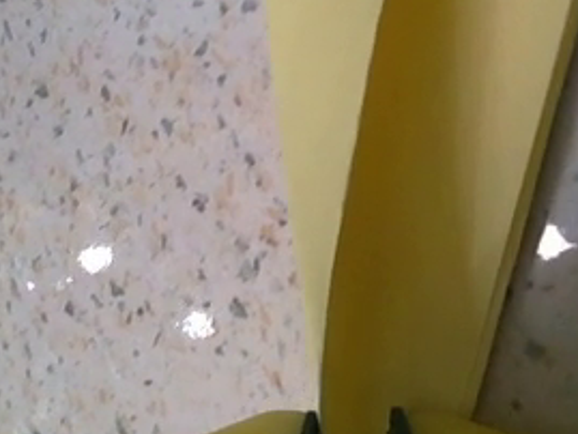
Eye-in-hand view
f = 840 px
[request] Along the optical axis, what's the offset from pixel [553, 230] to pixel [80, 168]? Reply in plain English.
[reply] With pixel [553, 230] set to zero depth, pixel [80, 168] sits at 64 mm.
[request] More than 40 mm between the camera and the sheet seen at [426, 153]? Answer yes or no.
[reply] Yes
[request] quick q: pixel [538, 138] under 100 mm from the cam? Answer yes or no.
[reply] Yes
